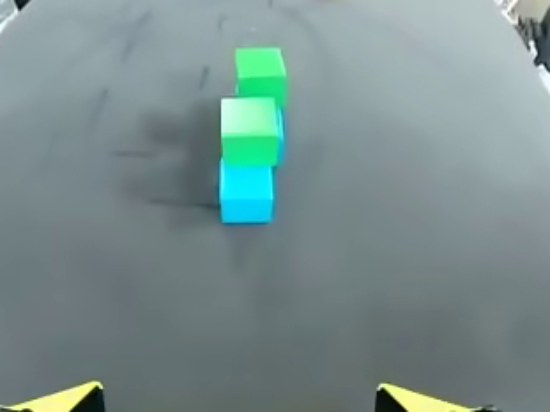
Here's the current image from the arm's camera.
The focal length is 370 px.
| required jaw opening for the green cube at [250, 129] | 3.0 cm |
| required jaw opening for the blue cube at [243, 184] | 3.0 cm |
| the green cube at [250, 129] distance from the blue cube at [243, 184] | 3.4 cm |
